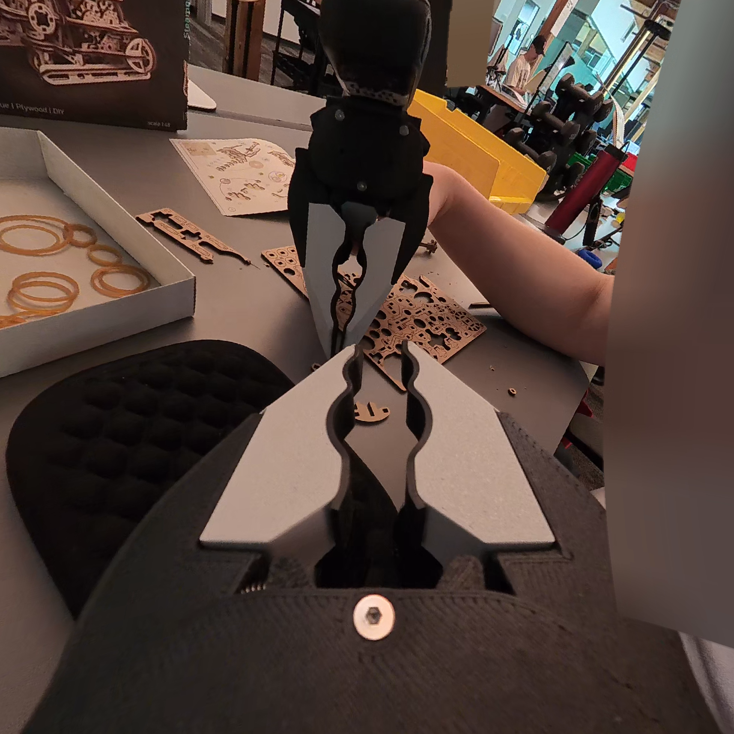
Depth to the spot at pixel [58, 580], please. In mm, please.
The depth is 127 millimetres.
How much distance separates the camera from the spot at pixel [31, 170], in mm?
About 267 millimetres.
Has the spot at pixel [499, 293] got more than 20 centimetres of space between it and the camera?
Yep
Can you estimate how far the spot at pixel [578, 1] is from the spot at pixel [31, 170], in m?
Looks like 7.499 metres.
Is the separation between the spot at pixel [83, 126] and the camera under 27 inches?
Yep
